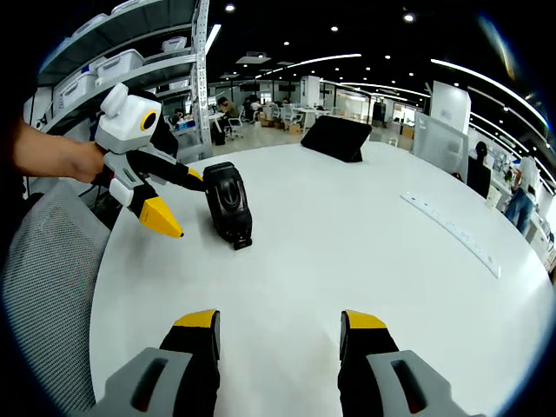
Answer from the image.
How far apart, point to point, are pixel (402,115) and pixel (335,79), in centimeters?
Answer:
About 261.3cm.
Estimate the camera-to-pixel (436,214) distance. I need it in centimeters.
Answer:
Roughly 29.8cm.
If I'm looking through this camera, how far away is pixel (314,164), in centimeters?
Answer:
Roughly 49.5cm.
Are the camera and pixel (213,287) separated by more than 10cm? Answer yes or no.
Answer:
Yes.
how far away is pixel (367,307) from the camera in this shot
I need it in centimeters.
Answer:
Somewhere near 16.0cm.
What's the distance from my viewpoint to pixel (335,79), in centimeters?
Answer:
Estimated at 481.9cm.
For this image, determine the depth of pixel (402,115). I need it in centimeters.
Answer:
The camera is 436.3cm from pixel (402,115).
